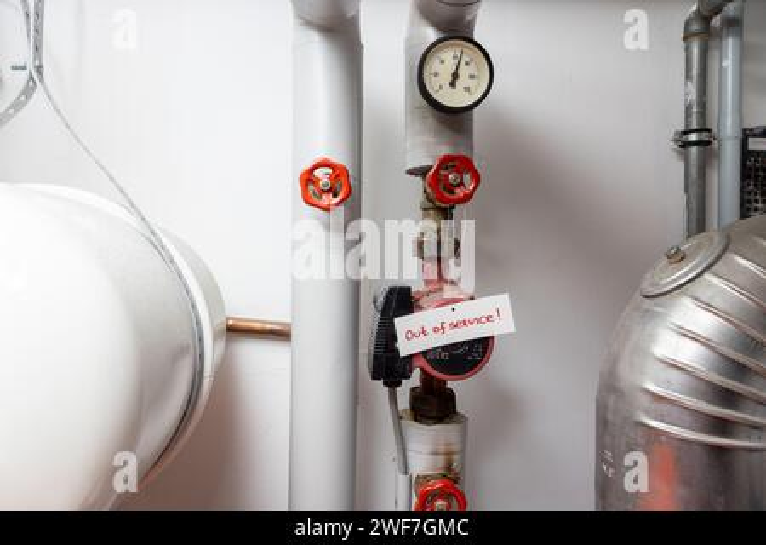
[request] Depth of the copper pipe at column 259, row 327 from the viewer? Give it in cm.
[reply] 85.6 centimeters.
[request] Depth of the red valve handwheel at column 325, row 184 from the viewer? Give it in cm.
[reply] 66.1 centimeters.
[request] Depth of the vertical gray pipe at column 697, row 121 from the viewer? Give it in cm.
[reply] 87.8 centimeters.
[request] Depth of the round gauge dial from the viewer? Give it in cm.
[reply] 67.4 centimeters.
